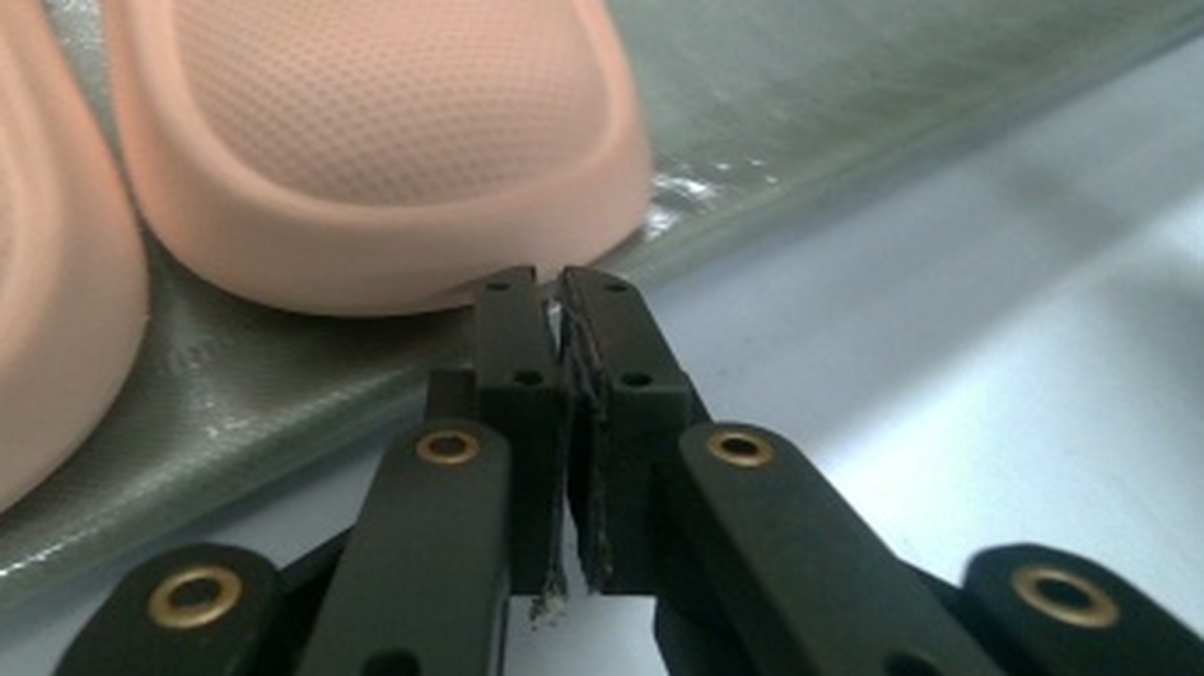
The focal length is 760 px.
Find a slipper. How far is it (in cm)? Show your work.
Pixel: (379, 106)
Endpoints: (120, 119), (638, 119)
Span in pixels = 638 - 120 = 518 px
Physical span ≈ 8.1 cm
Depth = focal length * physical span / span in pixels = 760 * 8.1 / 518 = 11.9 cm
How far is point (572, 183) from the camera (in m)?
0.115
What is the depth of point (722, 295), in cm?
14.4
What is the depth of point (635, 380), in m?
0.082
